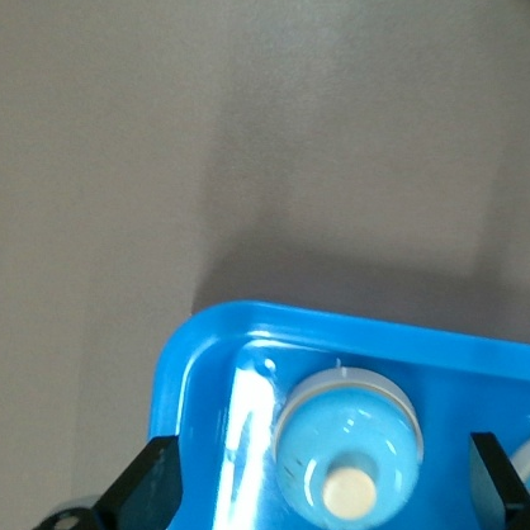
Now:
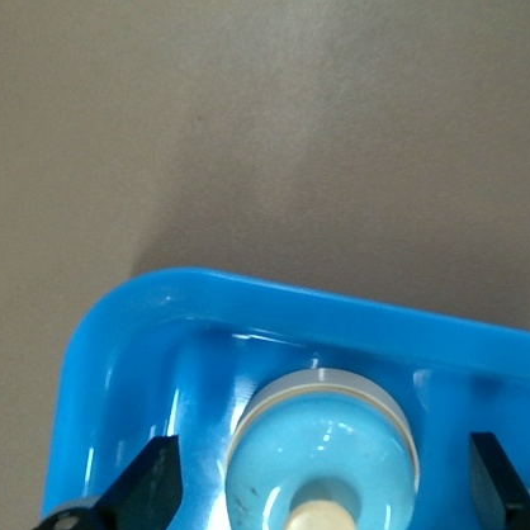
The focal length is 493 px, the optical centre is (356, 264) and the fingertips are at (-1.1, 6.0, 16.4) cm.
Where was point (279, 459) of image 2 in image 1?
[316, 438]
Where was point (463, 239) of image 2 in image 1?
[453, 264]
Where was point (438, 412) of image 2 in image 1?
[438, 400]
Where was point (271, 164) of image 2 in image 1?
[298, 207]
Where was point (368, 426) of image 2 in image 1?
[382, 413]
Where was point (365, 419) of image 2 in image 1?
[380, 407]
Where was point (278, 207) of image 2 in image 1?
[305, 242]
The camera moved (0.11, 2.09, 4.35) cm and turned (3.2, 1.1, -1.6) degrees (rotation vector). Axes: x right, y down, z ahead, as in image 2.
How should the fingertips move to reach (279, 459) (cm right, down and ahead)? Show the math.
Match in image 1: (316, 438)
Lens distortion: small
Without the rotation = (316, 438) rotated by (-3.2, -1.1, 1.6) degrees = (300, 469)
Shift in x = 300 - 279 = 21 px
Pixels from centre = 300 - 356 = -56 px
Depth = (focal length × move right - pixels from centre × move ahead) / shift = (493 × 0.11 - (-56) × 4.35) / 21 = (54.23 - (-243.6)) / 21 = 297.83 / 21 = 14.2 cm
Right of the camera = (x - centre x) × depth / focal length = (279 - 356) × 14.2 / 493 = -2.2 cm
Down from the camera = (y - centre y) × depth / focal length = (459 - 264) × 14.2 / 493 = 5.6 cm
Offset = (right, down, depth) - fingertips = (-2.2, 5.6, 14.2) - (-1.1, 6.0, 16.4) = (-1.1, -0.4, -2.2) cm
Would closing now pinch that exact spot? yes
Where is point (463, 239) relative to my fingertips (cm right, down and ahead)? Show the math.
Match in image 1: (453, 264)
Lens distortion: small
Without the rotation = (453, 264) rotated by (-3.2, -1.1, 1.6) degrees = (443, 294)
Shift in y = 294 - 239 = 55 px
Pixels from centre = 294 - 264 = 30 px
Depth = (focal length × move down - pixels from centre × move ahead) / shift = (493 × 2.09 - 30 × 4.35) / 55 = (1030.37 - 130.5) / 55 = 899.87 / 55 = 16.4 cm
Right of the camera = (x - centre x) × depth / focal length = (463 - 356) × 16.4 / 493 = 3.6 cm
Down from the camera = (y - centre y) × depth / focal length = (239 - 264) × 16.4 / 493 = -0.8 cm
Offset = (right, down, depth) - fingertips = (3.6, -0.8, 16.4) - (-1.1, 6.0, 16.4) = (4.7, -6.8, 0.0) cm
Would closing now pinch that exact spot? no
